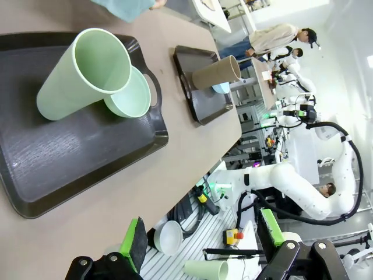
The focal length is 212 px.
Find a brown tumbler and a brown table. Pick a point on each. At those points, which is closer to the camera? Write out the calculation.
Brown tumbler: pixel (214, 73), depth ≈ 67.8 cm
Brown table: pixel (175, 169), depth ≈ 57.8 cm
Comparison: 57.8 < 67.8
Closer to the camera: brown table
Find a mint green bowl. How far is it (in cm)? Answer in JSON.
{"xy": [131, 96], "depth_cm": 43.5}
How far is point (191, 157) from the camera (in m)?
0.657
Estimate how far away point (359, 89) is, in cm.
297.8
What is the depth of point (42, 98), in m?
0.259
